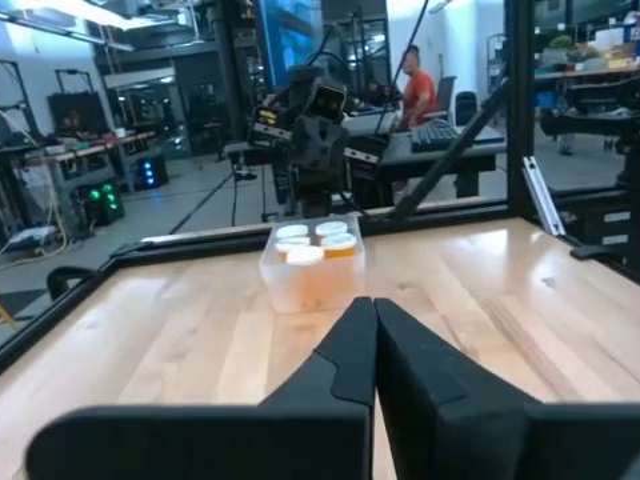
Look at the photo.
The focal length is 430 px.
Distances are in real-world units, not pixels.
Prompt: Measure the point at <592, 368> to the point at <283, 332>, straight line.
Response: Roughly 30.1 cm in a straight line.

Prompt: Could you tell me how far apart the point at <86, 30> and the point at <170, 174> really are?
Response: About 178.8 cm, straight-line.

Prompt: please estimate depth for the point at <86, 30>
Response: 487.5 cm or so.

